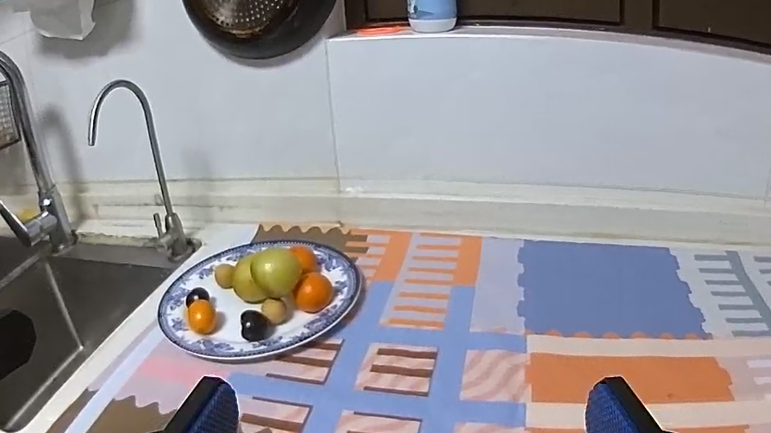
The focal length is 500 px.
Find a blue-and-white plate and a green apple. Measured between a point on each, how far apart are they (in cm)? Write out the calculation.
Blue-and-white plate: pixel (224, 346), depth ≈ 41.8 cm
Green apple: pixel (277, 270), depth ≈ 44.4 cm
Difference in the image plane ≈ 8.2 cm
Depth difference = 44.4 - 41.8 = 2.6 cm
Distance = √(difference in the image plane² + depth difference²) = √(8.2² + 2.6²) = 8.6 cm
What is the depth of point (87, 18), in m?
0.543
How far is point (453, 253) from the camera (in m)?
0.575
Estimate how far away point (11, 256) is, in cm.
66.5
